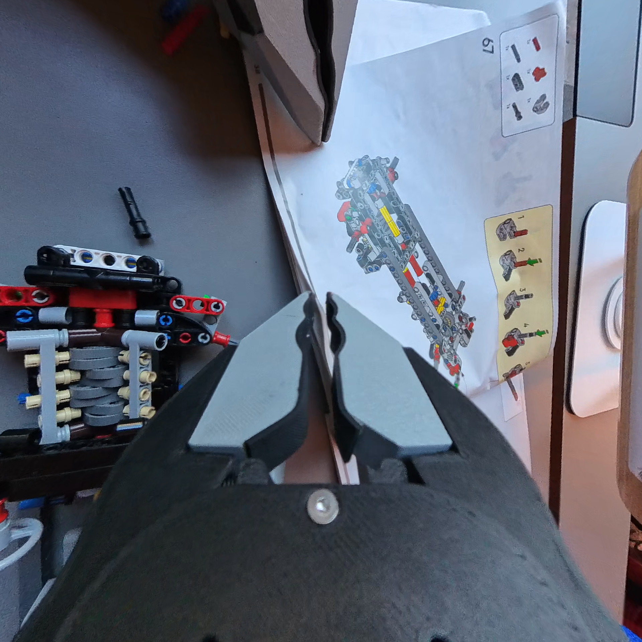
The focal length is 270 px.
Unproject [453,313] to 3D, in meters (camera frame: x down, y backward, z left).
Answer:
(-0.005, -0.196, -0.096)

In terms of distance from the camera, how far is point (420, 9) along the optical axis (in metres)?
0.178

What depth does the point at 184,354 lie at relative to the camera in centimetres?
15.1

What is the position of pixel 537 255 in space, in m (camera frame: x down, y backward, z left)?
(-0.048, -0.197, -0.158)

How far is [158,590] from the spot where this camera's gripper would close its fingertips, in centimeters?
12.7

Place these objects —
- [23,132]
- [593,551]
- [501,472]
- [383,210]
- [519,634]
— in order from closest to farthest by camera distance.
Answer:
[519,634] < [501,472] < [23,132] < [383,210] < [593,551]

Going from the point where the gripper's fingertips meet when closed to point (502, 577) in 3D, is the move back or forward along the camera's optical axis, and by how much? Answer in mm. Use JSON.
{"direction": "back", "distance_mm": 111}

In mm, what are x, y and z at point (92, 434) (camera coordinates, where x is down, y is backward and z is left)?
(49, -115, 97)

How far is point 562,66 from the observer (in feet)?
0.543

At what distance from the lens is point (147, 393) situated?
0.119 m

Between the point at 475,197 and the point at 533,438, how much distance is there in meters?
0.245

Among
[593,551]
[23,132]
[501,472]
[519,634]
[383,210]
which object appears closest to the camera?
[519,634]

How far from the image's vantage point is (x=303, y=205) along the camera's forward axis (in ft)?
0.535

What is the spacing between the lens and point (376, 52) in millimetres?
170

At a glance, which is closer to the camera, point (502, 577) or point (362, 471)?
point (502, 577)

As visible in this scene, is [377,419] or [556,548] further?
[377,419]

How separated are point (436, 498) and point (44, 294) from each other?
0.151 meters

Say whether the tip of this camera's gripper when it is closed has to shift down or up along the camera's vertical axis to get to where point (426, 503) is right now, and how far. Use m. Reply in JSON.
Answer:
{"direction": "down", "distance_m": 0.048}

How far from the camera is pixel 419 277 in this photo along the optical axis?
18.7cm

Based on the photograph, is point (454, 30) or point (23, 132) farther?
point (454, 30)

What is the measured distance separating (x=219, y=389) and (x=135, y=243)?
10.6 cm

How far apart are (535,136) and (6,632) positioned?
410 mm

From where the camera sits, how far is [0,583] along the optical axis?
0.131 metres

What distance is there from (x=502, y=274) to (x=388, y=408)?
18.2 centimetres

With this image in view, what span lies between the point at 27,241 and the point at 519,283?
29.4 centimetres

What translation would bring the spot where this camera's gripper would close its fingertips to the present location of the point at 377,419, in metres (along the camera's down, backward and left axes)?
(0.040, 0.082, -0.015)

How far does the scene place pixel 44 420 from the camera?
0.342ft
